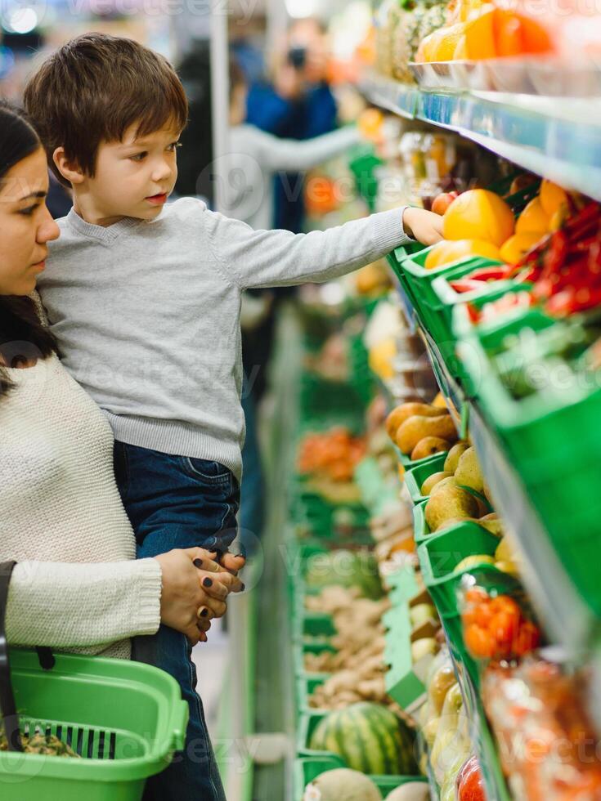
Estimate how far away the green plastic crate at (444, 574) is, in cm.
160.3
